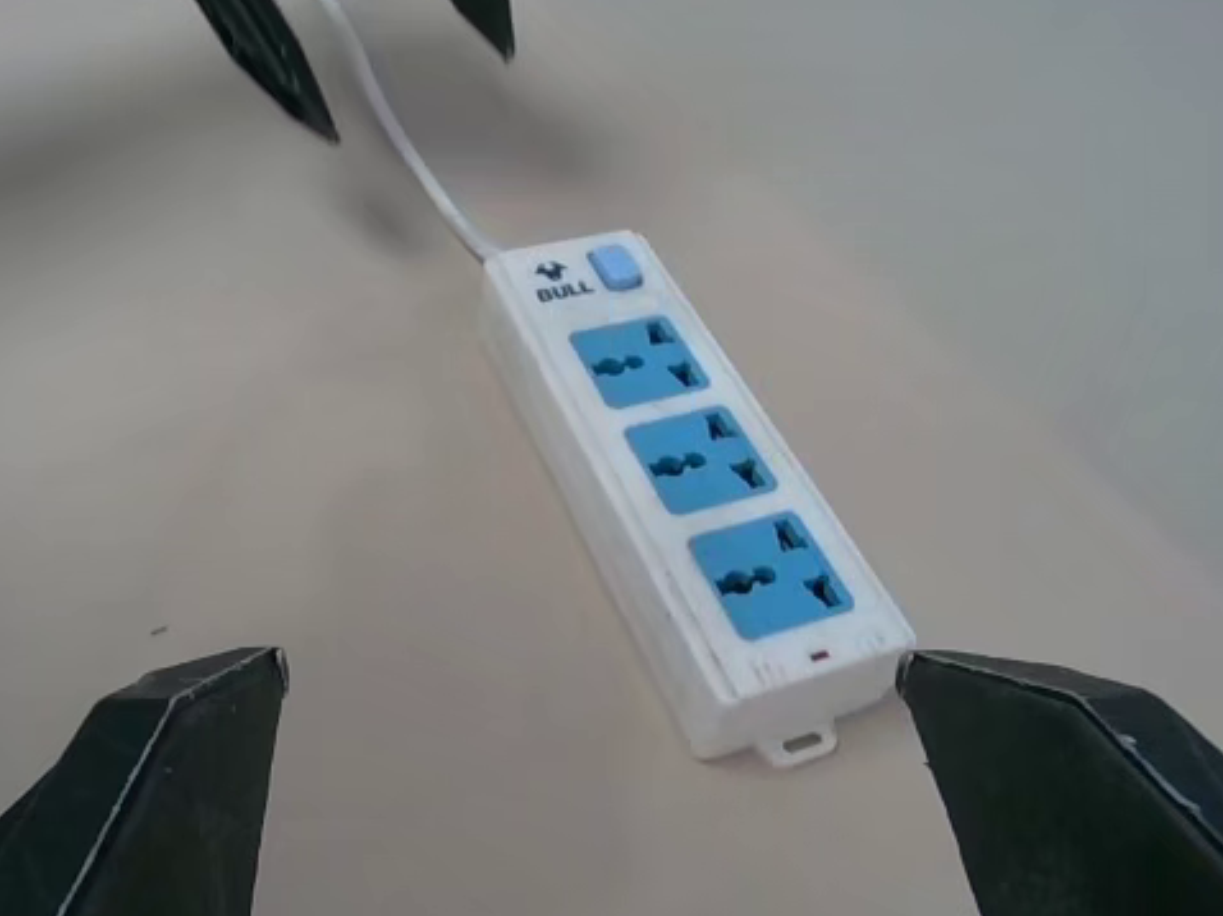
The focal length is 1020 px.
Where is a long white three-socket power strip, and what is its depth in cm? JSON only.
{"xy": [768, 628], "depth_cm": 25.4}
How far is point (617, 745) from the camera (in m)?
0.269
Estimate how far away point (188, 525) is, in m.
0.298
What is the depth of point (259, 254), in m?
0.370
